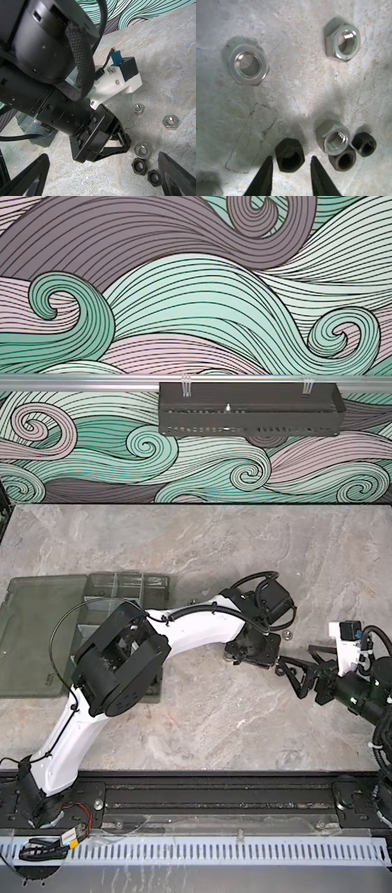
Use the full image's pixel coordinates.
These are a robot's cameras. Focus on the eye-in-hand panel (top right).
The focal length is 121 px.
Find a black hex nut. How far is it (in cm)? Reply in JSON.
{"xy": [289, 155], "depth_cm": 9.6}
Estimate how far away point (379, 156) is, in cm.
12.9
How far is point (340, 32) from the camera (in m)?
0.08
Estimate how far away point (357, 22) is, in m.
0.09
